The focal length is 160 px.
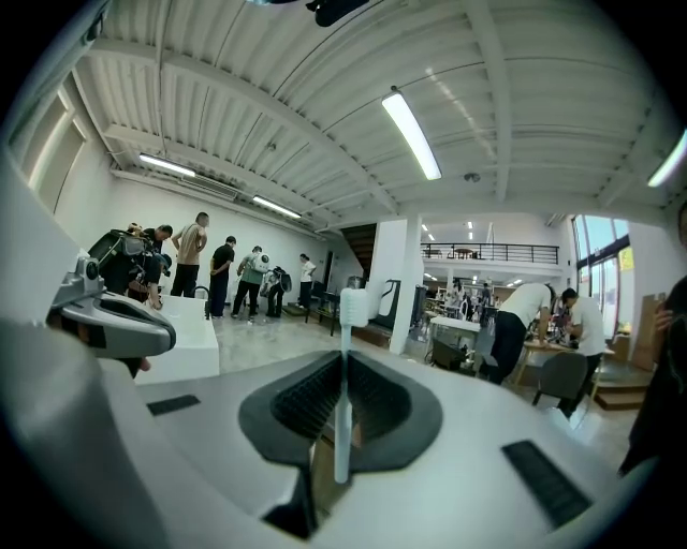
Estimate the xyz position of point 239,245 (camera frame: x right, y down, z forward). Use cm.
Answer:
(-252.8, -63.7, 357.2)

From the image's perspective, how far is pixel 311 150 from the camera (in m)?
1.886

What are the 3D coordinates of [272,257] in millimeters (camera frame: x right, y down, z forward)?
(-1902, -350, 4152)

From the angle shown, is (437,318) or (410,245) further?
(410,245)

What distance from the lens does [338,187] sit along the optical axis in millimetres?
2702

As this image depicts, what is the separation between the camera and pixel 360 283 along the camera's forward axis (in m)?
4.538

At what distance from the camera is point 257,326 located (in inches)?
108.25

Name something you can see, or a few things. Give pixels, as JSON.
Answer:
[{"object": "toothbrush", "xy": [342, 438]}]

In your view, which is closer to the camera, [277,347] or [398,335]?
[277,347]

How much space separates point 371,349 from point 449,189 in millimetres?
2963

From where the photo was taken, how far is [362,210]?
3447 mm

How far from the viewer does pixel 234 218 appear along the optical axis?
11.266 ft

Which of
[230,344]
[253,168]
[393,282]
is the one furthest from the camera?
[393,282]

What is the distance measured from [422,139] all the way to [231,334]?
3.484 meters

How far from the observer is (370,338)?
2942 millimetres

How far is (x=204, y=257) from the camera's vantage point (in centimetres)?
302.0

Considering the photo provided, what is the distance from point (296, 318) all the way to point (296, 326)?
52.9cm

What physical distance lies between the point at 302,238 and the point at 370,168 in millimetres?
3134
